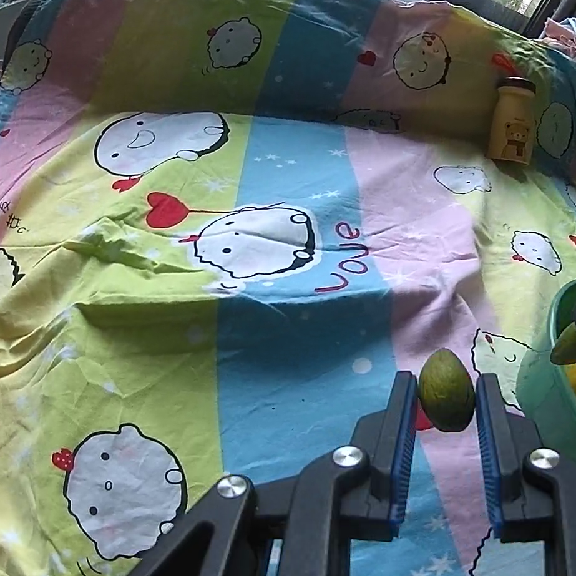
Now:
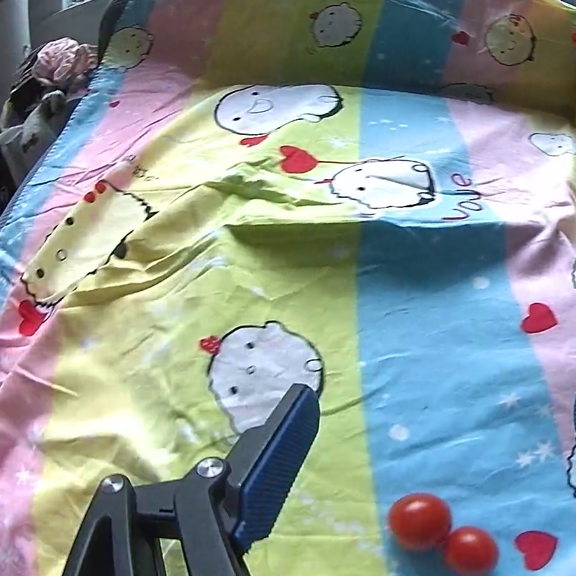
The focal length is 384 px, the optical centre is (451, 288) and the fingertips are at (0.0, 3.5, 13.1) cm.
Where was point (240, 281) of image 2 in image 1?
[90, 376]
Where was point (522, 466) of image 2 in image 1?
out of view
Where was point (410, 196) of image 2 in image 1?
[284, 257]
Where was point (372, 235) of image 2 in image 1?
[231, 315]
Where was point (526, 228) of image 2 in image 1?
[417, 295]
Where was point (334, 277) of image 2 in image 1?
[192, 366]
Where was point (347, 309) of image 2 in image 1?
[208, 406]
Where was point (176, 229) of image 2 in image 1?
[36, 301]
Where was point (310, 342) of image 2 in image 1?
[169, 448]
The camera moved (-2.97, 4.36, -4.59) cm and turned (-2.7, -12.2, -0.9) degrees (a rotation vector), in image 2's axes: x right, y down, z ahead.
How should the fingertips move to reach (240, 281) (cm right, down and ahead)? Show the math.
Match in image 1: (90, 376)
Lens distortion: too large to triangulate
Estimated depth ≈ 22.5 cm
Right of the camera ≈ -13.9 cm
Down from the camera ≈ -0.5 cm
From the fingertips = (right, down, depth) - fingertips = (-13.9, -0.5, 22.5) - (0.0, 3.5, 13.1) = (-13.9, -4.0, 9.4) cm
If I closed now, would that point be between the fingertips? no
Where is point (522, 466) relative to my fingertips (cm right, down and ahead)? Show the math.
Match in image 1: out of view, so can't triangulate
Estimated depth ≈ 21.5 cm
Right of the camera ≈ 4.3 cm
Down from the camera ≈ 10.9 cm
From the fingertips = (right, down, depth) - fingertips = (4.3, 10.9, 21.5) - (0.0, 3.5, 13.1) = (4.3, 7.4, 8.4) cm
If I closed now, would that point be between the fingertips? no
